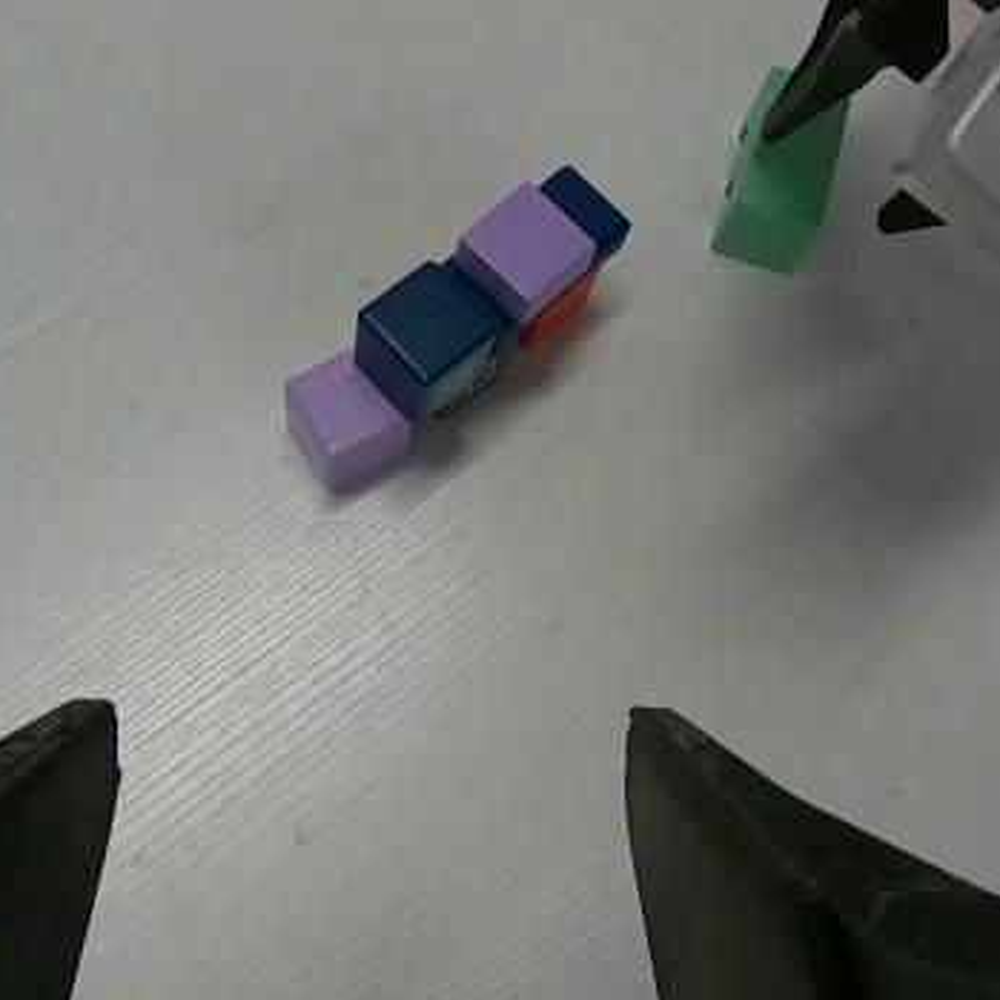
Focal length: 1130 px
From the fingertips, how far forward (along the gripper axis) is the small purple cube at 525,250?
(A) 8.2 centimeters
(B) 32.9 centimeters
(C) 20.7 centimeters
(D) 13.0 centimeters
(C)
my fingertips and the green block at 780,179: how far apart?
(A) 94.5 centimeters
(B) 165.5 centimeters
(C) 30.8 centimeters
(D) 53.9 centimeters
(C)
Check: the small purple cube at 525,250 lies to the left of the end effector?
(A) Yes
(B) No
(B)
